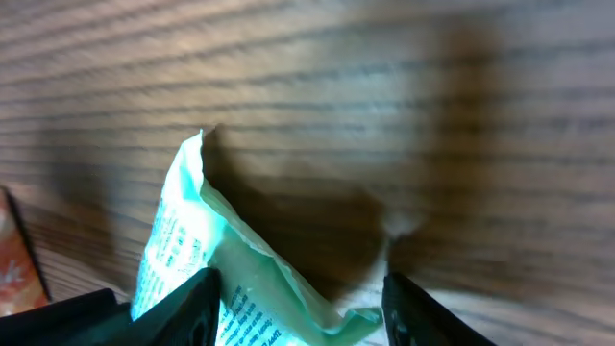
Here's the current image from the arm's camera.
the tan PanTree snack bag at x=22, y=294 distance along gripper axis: 4.9 centimetres
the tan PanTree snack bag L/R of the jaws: left
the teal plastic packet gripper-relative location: left 0.8 centimetres, then down 0.1 centimetres, then back 0.9 centimetres
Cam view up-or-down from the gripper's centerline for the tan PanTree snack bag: down
